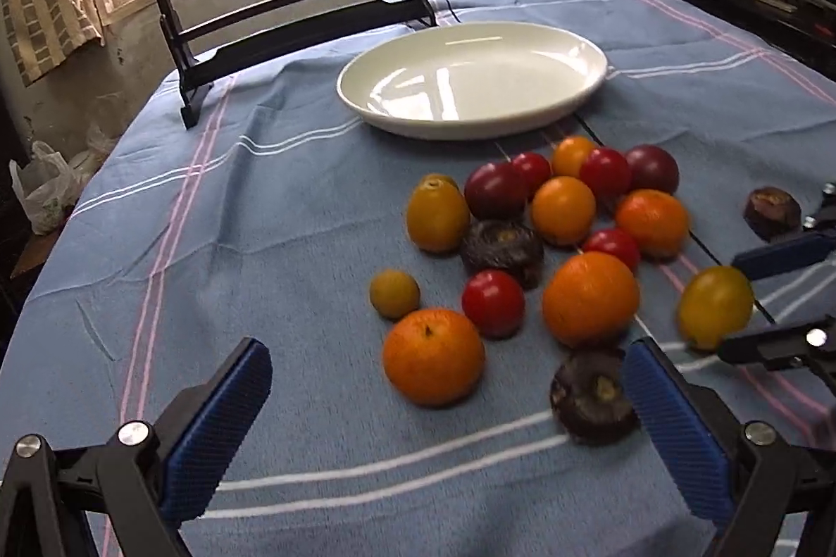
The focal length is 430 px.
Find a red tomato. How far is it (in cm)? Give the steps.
Pixel: (489, 301)
Endpoints: (472, 277), (518, 328)
Apparent size = √((518 - 472)² + (328 - 277)²) = 69 px
Physical size ≈ 3.2 cm
Depth = focal length × physical size / apparent size = 430 × 3.2 / 69 = 19.9 cm
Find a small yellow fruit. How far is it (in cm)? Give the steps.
Pixel: (396, 294)
Endpoints: (372, 306), (415, 281)
Apparent size = √((415 - 372)² + (306 - 281)²) = 50 px
Physical size ≈ 2.5 cm
Depth = focal length × physical size / apparent size = 430 × 2.5 / 50 = 21.5 cm
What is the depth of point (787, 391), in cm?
14.5
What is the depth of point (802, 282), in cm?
18.7
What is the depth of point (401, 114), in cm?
37.9
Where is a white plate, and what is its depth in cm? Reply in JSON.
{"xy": [470, 82], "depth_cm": 41.7}
